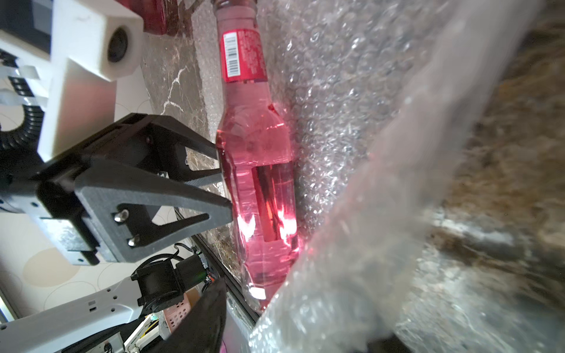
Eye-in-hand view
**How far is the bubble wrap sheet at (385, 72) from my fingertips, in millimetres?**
About 108 millimetres straight-line.

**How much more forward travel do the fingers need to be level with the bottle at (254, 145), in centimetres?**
Roughly 5.9 centimetres ahead of the tips.

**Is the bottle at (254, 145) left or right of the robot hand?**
Left, that's it.

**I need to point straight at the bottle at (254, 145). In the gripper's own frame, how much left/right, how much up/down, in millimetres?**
Move 19 millimetres left and 47 millimetres up.

